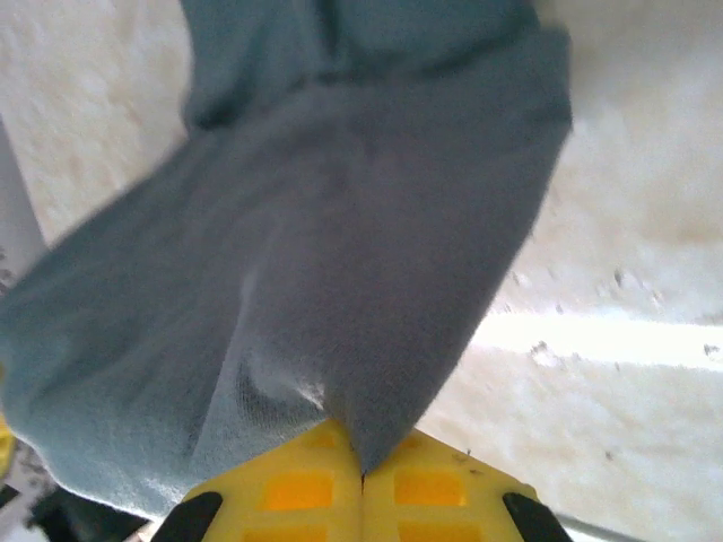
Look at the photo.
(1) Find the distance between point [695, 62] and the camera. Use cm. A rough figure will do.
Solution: It's about 16 cm away.
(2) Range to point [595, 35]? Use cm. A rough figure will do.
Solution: About 18 cm.
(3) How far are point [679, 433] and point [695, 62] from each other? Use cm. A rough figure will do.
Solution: Close to 16 cm.
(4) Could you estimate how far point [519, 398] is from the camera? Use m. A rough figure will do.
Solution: It's 0.25 m away.
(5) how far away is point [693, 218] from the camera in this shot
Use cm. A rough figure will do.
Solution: Roughly 18 cm.
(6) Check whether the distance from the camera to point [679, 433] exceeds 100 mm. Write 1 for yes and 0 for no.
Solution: 1
